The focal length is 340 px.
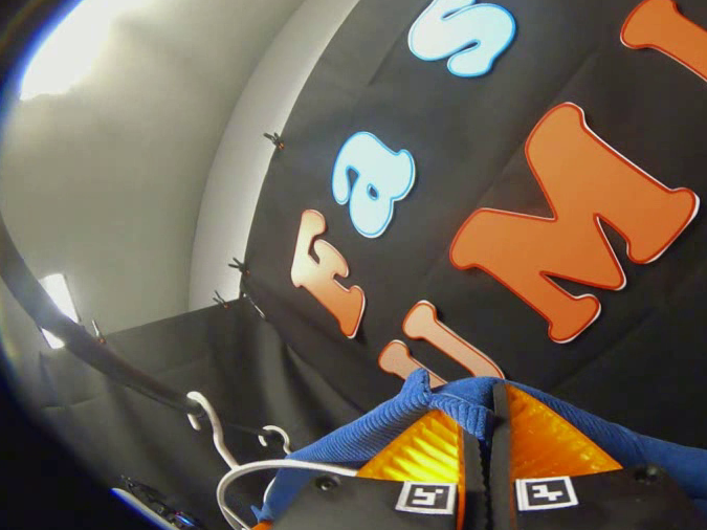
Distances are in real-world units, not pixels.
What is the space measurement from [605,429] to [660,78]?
57.1 cm

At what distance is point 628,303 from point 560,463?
0.501 metres

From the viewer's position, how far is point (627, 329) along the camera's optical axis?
0.410 meters

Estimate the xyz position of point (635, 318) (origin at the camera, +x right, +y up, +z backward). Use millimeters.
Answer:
(443, -114, -397)

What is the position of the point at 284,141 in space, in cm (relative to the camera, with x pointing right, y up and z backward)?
(-26.8, 46.0, -108.4)

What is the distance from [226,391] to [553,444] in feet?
4.195

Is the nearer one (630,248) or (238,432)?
(630,248)

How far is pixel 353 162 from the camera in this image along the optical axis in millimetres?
813

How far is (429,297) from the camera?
68.9cm

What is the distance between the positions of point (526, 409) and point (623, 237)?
0.457 m

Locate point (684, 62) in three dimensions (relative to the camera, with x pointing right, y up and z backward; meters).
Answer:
(0.468, 0.369, -0.228)

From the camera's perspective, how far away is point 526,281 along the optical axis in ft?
1.719

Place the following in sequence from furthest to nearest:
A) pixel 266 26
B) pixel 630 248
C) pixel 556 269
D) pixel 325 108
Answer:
1. pixel 266 26
2. pixel 325 108
3. pixel 556 269
4. pixel 630 248

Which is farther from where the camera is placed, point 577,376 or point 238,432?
point 238,432

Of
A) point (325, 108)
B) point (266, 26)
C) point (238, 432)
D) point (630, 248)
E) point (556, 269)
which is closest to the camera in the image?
point (630, 248)

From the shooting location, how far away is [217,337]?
3.811ft

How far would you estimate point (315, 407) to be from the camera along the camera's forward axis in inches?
35.17

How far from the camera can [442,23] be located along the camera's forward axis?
0.553m

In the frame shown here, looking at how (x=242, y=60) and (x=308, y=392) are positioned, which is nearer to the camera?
(x=308, y=392)

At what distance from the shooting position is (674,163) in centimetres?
30.0

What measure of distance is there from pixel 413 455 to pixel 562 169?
0.527 m

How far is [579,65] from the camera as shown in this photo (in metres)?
0.370

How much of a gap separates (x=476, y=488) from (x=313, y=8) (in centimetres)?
256.8
